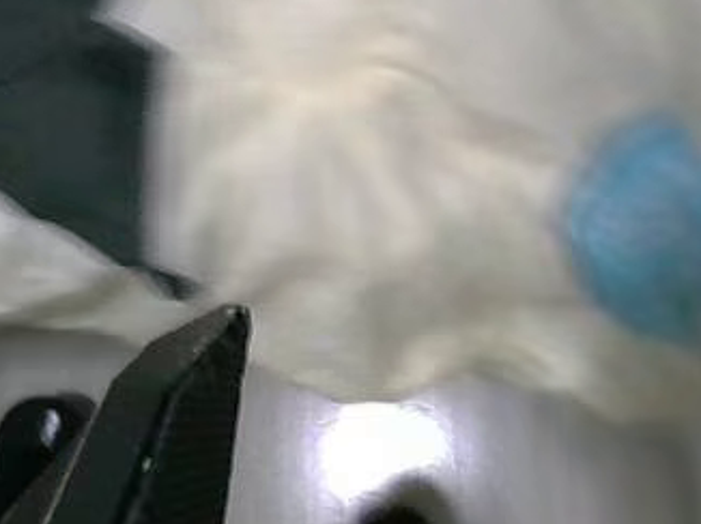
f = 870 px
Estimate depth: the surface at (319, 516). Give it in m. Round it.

Approximately 0.65 meters

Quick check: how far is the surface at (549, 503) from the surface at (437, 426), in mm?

Approximately 100 millimeters

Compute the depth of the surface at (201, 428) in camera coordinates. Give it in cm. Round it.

Approximately 9 centimeters

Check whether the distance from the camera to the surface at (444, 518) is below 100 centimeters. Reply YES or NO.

YES

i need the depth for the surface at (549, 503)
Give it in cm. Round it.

Approximately 63 centimeters

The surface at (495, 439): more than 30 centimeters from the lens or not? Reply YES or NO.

YES

